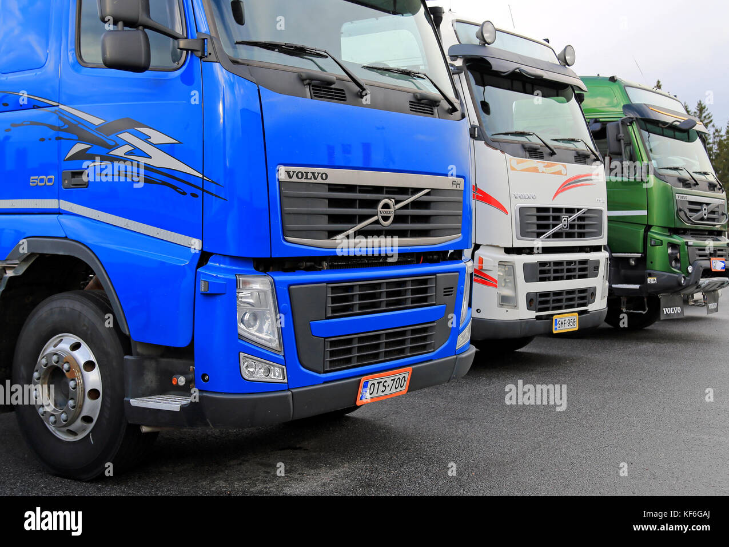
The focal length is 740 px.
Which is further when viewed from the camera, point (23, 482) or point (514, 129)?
point (514, 129)

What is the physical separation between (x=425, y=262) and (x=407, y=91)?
43.5 inches

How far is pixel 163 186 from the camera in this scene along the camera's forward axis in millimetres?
3945

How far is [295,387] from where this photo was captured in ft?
13.2

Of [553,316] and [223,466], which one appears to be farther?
[553,316]

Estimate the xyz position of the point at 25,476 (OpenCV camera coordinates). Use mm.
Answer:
(-2070, 1238, 4511)

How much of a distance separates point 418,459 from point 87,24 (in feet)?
11.1

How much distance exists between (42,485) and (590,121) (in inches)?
328

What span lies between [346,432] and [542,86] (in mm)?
4520

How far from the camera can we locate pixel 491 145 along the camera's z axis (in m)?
7.25

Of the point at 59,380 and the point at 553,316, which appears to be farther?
the point at 553,316

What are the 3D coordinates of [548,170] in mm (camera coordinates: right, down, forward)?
(1861, -1041, 7474)

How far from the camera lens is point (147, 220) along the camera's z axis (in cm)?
399

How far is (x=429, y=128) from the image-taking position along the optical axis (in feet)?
15.6

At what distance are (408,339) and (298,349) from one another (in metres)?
0.87

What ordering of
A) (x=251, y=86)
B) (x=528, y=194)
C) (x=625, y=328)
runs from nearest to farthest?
(x=251, y=86), (x=528, y=194), (x=625, y=328)

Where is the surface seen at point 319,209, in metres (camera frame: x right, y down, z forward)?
(-0.25, -0.35, 4.07)

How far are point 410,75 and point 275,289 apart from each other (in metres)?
1.88

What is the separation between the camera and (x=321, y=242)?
4087mm

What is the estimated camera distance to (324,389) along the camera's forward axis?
13.5 ft

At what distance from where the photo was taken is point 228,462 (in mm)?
4800

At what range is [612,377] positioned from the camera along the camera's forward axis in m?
7.67

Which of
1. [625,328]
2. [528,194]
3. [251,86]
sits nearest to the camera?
[251,86]
